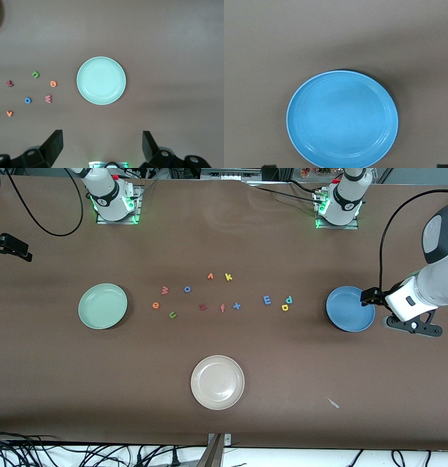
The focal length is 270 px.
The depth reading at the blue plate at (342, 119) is fifty centimetres.
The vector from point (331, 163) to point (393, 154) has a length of twelve centimetres.
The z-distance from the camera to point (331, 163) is fifty-two centimetres.
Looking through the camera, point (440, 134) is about fifty centimetres away.
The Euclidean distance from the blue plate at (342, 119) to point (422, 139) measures sixteen centimetres.
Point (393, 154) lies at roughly fifty-two centimetres from the camera.
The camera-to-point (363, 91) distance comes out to forty-eight centimetres.
